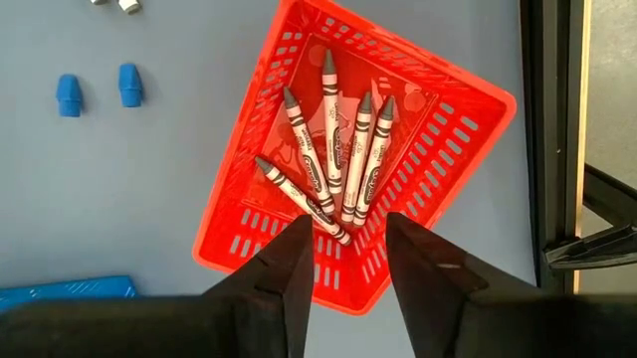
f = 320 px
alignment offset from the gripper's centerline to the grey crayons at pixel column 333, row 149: 2mm to the left and 1mm up
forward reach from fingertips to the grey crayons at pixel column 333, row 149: 102mm
